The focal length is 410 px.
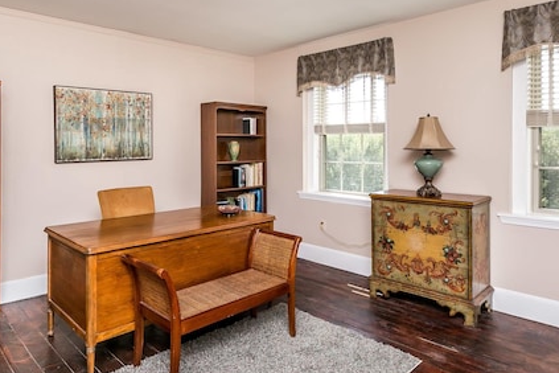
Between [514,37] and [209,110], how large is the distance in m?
2.91

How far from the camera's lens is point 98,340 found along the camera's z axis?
7.55ft

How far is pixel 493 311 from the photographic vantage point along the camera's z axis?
10.5ft

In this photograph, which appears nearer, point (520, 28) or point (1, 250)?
point (520, 28)

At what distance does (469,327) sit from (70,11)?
3884 millimetres

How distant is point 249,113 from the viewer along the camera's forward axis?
4998 millimetres

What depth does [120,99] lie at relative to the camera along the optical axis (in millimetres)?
3904

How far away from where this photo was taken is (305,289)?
3685mm

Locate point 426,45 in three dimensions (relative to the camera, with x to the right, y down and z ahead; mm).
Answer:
(1259, -1211, 3445)

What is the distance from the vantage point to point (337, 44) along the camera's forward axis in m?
4.13

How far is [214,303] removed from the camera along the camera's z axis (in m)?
2.34

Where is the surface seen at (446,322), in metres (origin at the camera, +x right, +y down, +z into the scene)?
(1.19, 0.96, 3.00)

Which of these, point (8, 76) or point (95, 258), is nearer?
point (95, 258)

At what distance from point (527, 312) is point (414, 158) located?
4.75 feet

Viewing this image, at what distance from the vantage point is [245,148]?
497 centimetres

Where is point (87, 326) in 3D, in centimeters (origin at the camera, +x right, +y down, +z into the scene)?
(-103, 74, 228)

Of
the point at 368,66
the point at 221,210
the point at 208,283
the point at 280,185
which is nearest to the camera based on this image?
the point at 208,283

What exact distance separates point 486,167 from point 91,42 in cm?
357

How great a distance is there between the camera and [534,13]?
280 centimetres

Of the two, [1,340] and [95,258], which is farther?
[1,340]

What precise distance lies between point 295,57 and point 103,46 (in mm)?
1983

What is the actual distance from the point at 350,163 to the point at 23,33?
10.4ft

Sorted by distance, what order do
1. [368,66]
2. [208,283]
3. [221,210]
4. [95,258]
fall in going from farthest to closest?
[368,66] → [221,210] → [208,283] → [95,258]
